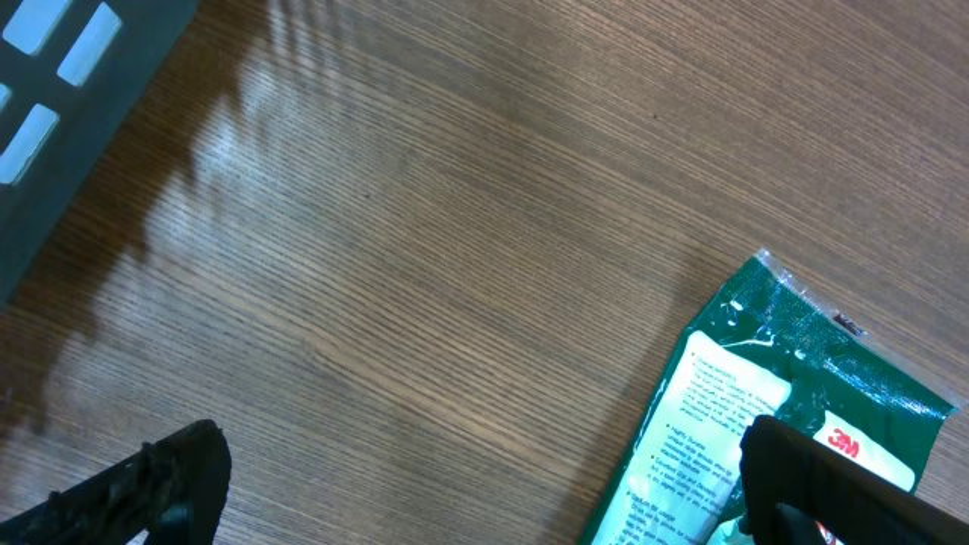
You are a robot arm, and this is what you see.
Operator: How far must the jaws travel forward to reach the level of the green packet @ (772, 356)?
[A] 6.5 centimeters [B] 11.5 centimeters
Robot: [B]
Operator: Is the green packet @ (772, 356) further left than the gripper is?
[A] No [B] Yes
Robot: [A]
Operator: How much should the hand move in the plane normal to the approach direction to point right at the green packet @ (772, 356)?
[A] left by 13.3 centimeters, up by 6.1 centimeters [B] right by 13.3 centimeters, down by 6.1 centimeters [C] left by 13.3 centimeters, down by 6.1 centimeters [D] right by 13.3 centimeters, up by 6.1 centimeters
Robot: [B]
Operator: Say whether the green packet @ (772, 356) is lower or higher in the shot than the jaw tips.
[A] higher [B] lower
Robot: [A]
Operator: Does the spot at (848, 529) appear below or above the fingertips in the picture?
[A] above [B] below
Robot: [B]
